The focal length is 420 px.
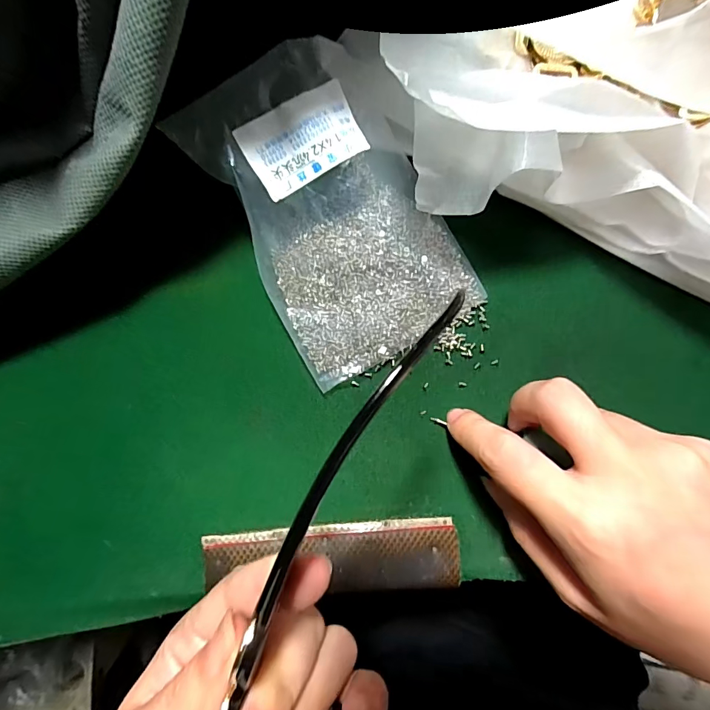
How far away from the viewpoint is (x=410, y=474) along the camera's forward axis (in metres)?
0.20

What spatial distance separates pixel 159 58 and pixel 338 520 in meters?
0.19

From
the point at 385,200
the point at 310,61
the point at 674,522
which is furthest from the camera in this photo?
the point at 385,200

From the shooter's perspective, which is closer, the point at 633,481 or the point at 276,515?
the point at 633,481

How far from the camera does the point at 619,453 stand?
0.476 feet

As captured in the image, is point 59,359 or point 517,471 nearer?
point 517,471

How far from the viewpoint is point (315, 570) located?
120 millimetres

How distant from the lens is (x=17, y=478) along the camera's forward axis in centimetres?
20.2

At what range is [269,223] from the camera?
0.18 meters

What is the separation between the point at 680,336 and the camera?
0.21 m

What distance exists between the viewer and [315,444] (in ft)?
0.67

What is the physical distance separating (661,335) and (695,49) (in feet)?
0.39

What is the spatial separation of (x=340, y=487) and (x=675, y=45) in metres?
0.21

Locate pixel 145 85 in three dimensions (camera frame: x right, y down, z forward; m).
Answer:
(-0.068, -0.087, 0.137)

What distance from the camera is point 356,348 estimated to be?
7.81 inches

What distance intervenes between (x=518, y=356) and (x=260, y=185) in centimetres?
14.2

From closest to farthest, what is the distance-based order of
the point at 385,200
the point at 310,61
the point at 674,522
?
1. the point at 674,522
2. the point at 310,61
3. the point at 385,200

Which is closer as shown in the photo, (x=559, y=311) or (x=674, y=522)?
(x=674, y=522)

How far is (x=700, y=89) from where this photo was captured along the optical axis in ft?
0.50

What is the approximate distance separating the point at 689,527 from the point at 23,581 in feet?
0.90

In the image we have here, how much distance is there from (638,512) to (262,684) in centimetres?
12.6

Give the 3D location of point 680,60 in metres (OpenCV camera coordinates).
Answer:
(0.114, -0.103, 0.148)

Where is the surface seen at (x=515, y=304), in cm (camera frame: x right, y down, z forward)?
(7.9, -2.5, 20.7)
